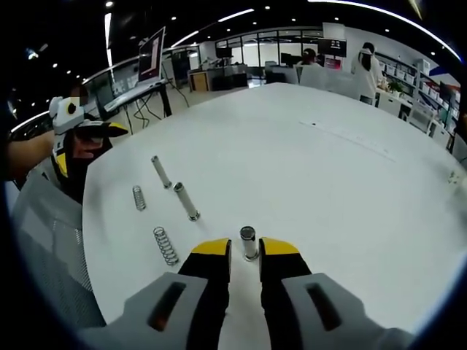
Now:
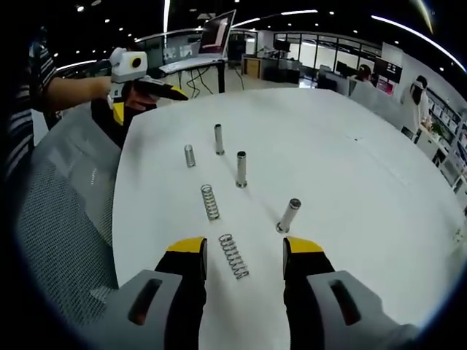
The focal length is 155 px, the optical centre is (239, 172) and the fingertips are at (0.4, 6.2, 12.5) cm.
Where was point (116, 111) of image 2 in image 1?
[60, 164]
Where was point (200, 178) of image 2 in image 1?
[153, 219]
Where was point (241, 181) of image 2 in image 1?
[193, 214]
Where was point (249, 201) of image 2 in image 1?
[205, 234]
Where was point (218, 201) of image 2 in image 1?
[174, 242]
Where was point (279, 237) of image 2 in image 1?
[248, 264]
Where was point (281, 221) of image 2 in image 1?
[244, 250]
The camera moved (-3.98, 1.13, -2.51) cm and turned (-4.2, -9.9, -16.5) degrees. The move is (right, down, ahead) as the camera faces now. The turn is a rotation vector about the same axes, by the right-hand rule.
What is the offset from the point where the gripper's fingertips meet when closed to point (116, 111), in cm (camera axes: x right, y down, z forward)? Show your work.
Same point in image 1: (60, 164)
Lens distortion: too large to triangulate
Depth by eye ~ 17.4 cm
Right of the camera ~ -19.6 cm
Down from the camera ~ -9.8 cm
From the fingertips = (right, down, depth) - fingertips = (-19.6, -9.8, 17.4) - (0.4, 6.2, 12.5) = (-20.0, -16.0, 4.9) cm
Between the fingers? no
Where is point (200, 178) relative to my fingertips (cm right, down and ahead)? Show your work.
Same point in image 1: (153, 219)
Lens distortion: too large to triangulate
Depth by eye ~ 23.7 cm
Right of the camera ~ -6.1 cm
Down from the camera ~ 0.8 cm
From the fingertips = (right, down, depth) - fingertips = (-6.1, 0.8, 23.7) - (0.4, 6.2, 12.5) = (-6.5, -5.4, 11.2) cm
Between the fingers? no
